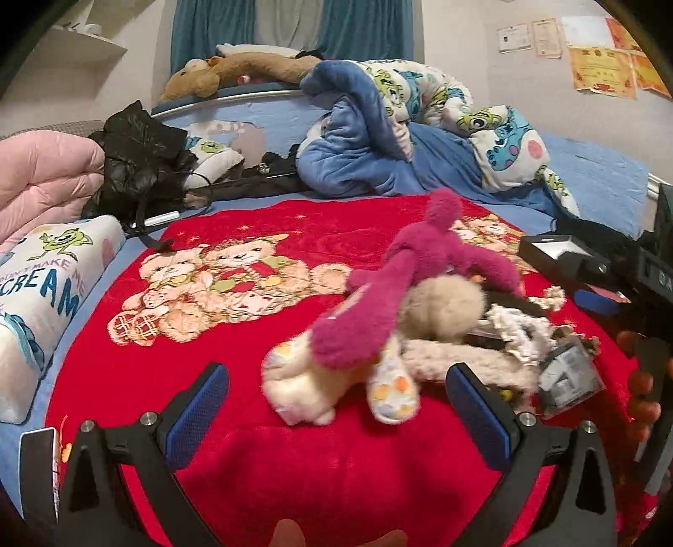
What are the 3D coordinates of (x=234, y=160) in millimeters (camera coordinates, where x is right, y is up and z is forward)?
(-486, 600, 1045)

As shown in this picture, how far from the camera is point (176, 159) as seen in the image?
2.672 feet

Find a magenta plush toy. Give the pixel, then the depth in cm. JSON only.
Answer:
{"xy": [417, 261], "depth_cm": 21.8}

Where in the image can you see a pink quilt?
(42, 181)

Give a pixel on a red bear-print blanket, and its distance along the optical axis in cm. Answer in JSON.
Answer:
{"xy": [261, 455], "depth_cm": 14.4}

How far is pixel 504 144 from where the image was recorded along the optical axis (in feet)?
2.415

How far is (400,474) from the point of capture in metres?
0.134

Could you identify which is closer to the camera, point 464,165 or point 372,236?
point 372,236

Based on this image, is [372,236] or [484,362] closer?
[484,362]

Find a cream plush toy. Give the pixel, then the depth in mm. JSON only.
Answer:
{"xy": [311, 379], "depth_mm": 155}

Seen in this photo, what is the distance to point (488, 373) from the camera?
153 mm

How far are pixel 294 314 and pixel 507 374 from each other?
0.220m

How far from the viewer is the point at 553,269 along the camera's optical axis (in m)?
0.326

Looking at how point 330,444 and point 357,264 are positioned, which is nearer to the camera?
point 330,444

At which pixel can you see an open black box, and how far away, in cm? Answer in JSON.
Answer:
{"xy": [555, 248], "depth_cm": 41.0}

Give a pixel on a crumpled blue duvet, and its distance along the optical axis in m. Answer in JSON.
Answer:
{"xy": [379, 139], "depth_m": 0.782}

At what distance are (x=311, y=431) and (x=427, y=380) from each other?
0.092 m

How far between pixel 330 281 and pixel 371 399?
21.5 cm

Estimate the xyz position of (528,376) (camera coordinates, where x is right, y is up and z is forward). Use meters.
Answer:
(0.147, -0.069, 0.149)

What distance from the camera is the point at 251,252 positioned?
42.7 cm

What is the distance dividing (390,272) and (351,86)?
31.71 inches

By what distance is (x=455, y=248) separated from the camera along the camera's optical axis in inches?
9.18

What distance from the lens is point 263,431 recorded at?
16.1 cm
